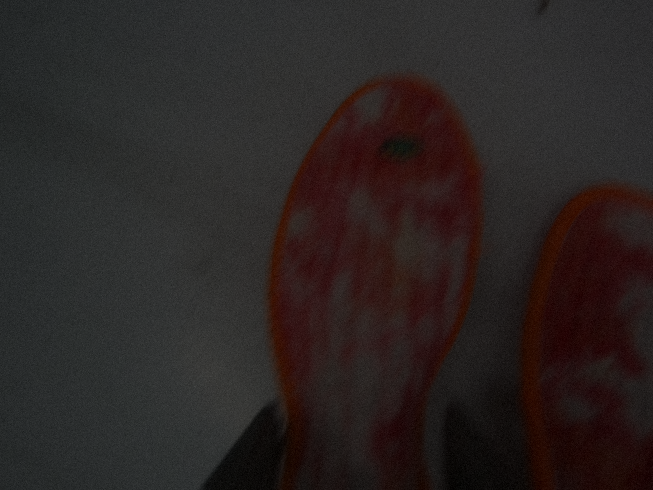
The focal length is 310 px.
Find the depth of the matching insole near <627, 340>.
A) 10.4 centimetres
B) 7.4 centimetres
A
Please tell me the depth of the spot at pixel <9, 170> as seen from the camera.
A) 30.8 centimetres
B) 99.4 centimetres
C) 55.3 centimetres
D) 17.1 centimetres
D
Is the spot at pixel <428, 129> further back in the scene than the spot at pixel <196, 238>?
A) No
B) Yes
A
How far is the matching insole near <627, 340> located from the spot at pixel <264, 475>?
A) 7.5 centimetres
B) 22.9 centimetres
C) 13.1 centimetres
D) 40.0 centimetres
C
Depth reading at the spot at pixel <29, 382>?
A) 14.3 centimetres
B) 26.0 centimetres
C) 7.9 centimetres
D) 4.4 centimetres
A
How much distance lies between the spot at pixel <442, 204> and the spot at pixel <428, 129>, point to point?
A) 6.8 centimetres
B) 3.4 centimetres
B
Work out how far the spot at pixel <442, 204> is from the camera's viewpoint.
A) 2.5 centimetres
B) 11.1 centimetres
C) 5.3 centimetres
B
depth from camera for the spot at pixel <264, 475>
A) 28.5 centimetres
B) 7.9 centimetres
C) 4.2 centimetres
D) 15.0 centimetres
B
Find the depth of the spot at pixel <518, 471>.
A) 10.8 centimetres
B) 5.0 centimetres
A
